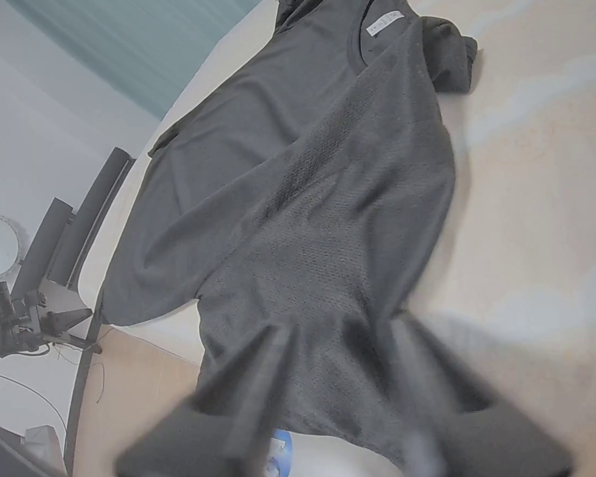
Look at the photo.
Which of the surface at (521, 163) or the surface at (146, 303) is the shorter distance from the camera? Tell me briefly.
The surface at (521, 163).
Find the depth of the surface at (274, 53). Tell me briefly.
Roughly 13.3 inches.
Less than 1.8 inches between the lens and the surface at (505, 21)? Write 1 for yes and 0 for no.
0
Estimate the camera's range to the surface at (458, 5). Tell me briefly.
I'd say 5.0 inches.
